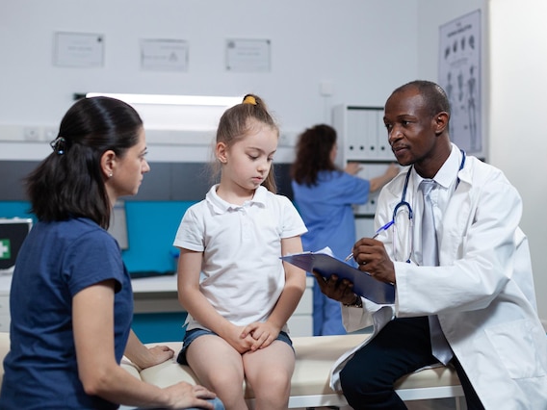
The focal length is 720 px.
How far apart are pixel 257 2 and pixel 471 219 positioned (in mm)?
3491

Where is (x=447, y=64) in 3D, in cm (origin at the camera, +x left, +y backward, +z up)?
(-115, -474, 94)

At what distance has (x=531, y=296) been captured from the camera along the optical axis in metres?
1.86

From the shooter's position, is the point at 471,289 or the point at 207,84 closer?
the point at 471,289

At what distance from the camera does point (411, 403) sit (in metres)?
2.36

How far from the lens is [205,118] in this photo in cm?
484

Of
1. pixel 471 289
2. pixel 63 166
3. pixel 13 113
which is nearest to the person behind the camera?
pixel 63 166

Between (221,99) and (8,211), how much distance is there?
1554 mm

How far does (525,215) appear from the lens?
3.70 meters

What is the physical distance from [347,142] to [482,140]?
38.6 inches

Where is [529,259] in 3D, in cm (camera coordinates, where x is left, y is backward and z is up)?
(-67, -188, -14)

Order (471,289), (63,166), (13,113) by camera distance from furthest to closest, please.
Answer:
(13,113)
(471,289)
(63,166)

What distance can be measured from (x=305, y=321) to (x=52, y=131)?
2014 mm

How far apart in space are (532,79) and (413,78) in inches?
62.1

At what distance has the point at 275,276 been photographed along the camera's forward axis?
6.11 ft

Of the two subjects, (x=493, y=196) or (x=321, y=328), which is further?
(x=321, y=328)

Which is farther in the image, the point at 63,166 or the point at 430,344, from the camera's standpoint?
the point at 430,344

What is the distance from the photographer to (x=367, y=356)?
5.83ft

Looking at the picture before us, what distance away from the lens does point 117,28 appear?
186 inches

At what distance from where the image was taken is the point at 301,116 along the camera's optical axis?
4979 millimetres

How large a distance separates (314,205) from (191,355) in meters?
2.93

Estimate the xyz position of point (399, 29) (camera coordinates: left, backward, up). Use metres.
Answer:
(-0.91, -5.18, 1.27)

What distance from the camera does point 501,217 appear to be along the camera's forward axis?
178cm
